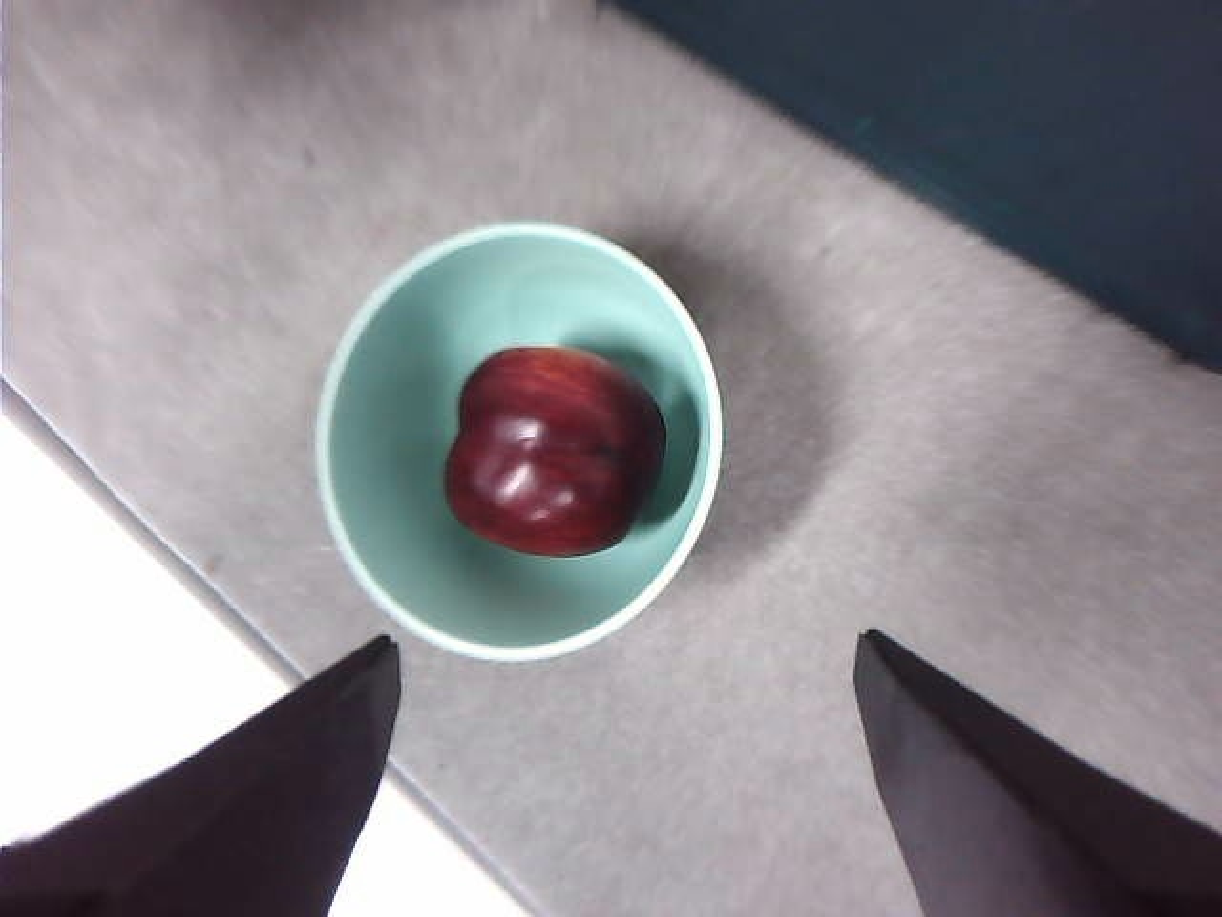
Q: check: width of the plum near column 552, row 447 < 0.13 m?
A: yes
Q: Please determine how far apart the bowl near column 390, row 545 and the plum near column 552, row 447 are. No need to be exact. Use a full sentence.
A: A straight line from the bowl near column 390, row 545 to the plum near column 552, row 447 would be 0.07 m long.
